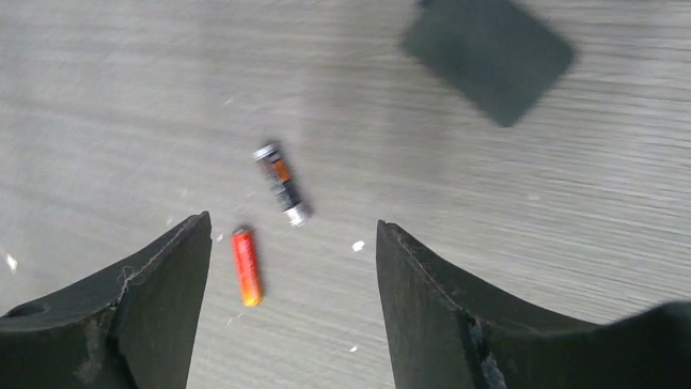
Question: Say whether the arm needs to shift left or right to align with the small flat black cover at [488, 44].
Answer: right

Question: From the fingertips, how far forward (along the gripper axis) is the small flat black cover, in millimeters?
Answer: 70

